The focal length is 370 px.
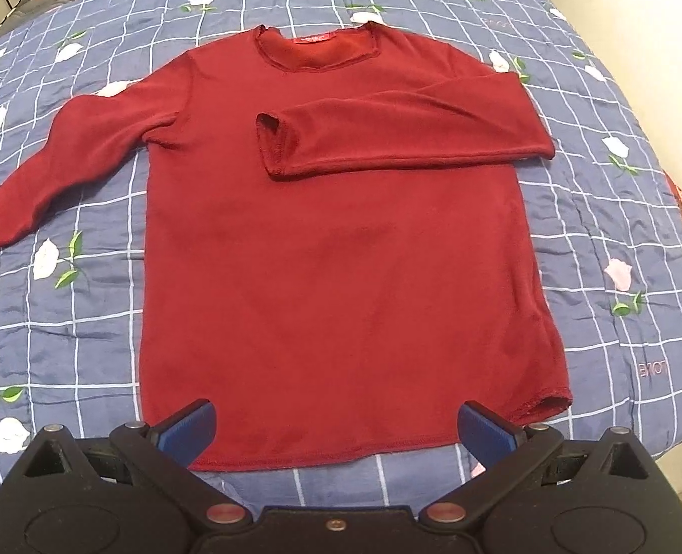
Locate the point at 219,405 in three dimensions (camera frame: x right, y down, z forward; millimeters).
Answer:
(-100, 103, 281)

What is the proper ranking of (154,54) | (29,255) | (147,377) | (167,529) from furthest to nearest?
1. (154,54)
2. (29,255)
3. (147,377)
4. (167,529)

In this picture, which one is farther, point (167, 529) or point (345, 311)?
point (345, 311)

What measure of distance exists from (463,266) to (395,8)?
1.458 ft

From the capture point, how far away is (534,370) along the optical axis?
0.292 metres

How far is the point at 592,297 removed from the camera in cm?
35.4

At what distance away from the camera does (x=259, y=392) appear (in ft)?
0.944

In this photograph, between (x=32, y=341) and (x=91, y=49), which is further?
(x=91, y=49)

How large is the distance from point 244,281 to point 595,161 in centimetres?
49.0

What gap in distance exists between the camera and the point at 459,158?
14.71 inches

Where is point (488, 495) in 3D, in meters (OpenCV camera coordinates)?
(0.028, 0.040, 0.057)

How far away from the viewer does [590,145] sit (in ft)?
1.433

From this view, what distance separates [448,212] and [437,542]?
34.0cm

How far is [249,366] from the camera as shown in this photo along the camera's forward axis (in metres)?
0.294

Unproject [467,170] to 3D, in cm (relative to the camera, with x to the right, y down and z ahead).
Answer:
(13.6, -11.7, 38.1)

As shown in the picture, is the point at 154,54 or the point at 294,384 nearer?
the point at 294,384

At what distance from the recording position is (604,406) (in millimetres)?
306

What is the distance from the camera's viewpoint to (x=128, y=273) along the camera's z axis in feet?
1.053

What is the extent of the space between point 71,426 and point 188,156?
0.977 ft

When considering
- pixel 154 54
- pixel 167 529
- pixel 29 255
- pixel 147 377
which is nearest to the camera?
pixel 167 529

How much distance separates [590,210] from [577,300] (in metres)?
0.133

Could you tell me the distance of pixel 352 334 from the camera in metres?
0.306

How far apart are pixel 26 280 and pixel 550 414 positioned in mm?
548
